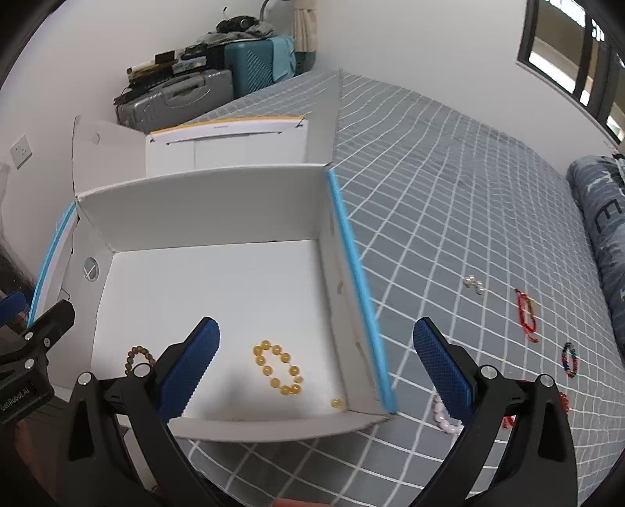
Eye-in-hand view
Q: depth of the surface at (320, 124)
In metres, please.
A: Approx. 0.296 m.
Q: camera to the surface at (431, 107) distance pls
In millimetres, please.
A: Approx. 792 mm.
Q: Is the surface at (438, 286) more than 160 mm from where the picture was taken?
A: Yes.
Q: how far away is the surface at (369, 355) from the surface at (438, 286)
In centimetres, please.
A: Approx. 21.0 cm.
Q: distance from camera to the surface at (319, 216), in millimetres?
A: Approx. 289 mm.
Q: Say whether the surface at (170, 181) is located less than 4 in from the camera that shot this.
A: No.
